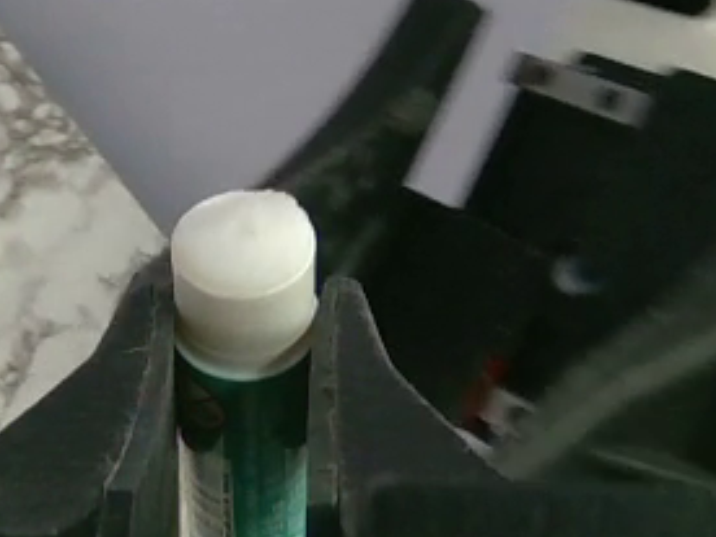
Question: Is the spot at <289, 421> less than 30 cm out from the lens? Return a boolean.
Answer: True

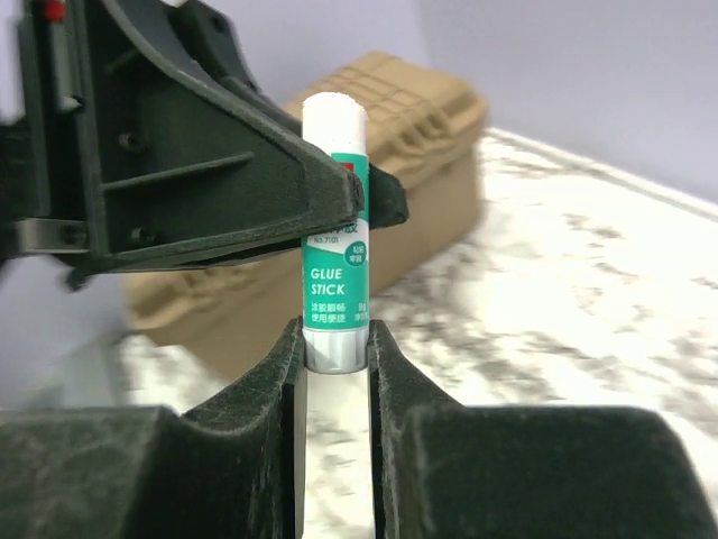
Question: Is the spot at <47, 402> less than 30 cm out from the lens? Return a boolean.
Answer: False

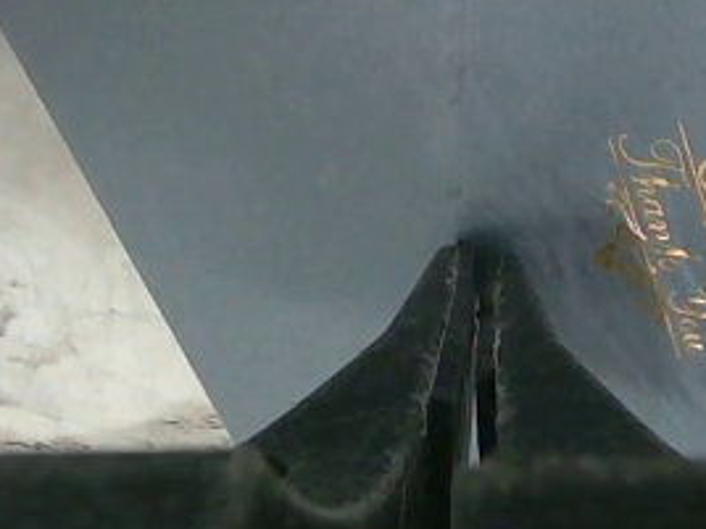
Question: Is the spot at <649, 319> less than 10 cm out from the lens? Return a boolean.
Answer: False

